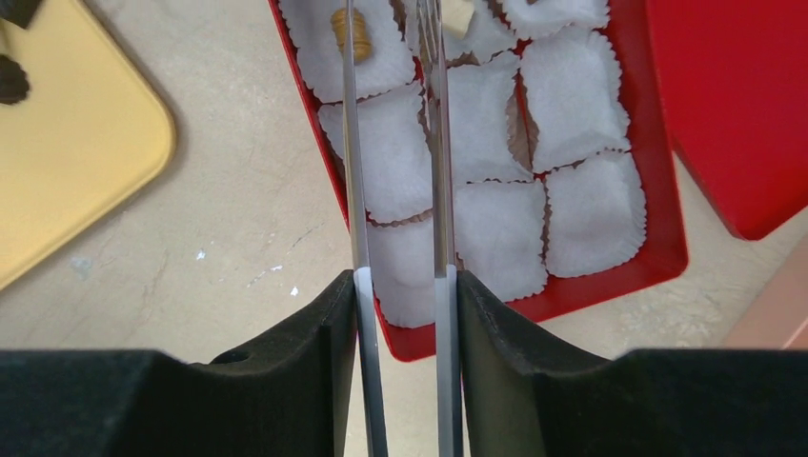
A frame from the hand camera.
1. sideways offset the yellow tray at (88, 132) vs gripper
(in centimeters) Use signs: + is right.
-21
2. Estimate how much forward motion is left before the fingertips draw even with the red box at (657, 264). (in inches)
3
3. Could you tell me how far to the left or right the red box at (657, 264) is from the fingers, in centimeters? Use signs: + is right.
17
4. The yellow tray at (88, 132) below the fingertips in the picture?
no
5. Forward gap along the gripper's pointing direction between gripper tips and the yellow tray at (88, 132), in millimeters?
140
